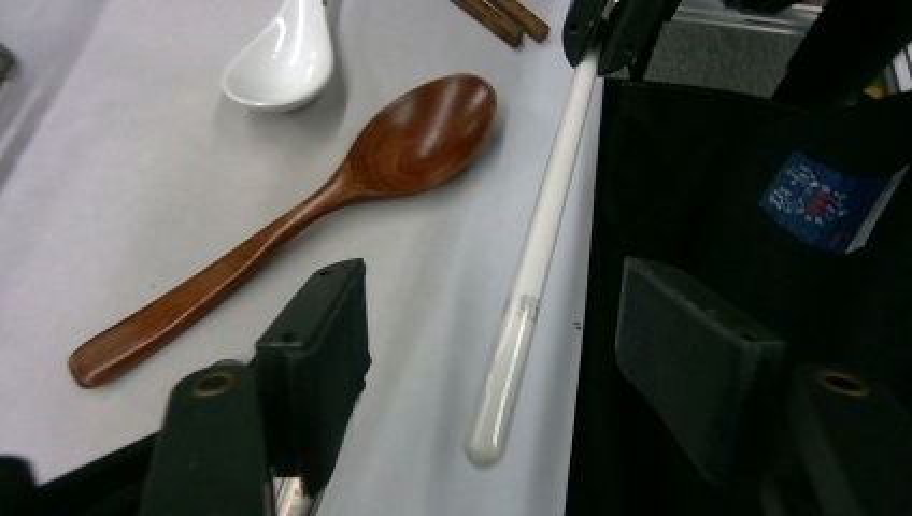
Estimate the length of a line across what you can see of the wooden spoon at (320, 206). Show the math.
Actual span ≈ 18.1 cm
Edges: (71, 373), (493, 91)
Span in pixels = √((493 − 71)² + (373 − 91)²) = 508 px
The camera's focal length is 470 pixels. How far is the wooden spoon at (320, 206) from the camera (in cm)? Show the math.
Distance from the camera = focal length × actual span / span in pixels = 470 × 18.1 / 508 = 16.7 cm
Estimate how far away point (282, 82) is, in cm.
19.0
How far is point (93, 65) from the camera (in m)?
0.21
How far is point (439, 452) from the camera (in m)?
0.16
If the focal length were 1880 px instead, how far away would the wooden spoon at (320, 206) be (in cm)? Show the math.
Distance from the camera = focal length × actual span / span in pixels = 1880 × 18.1 / 508 = 67.0 cm
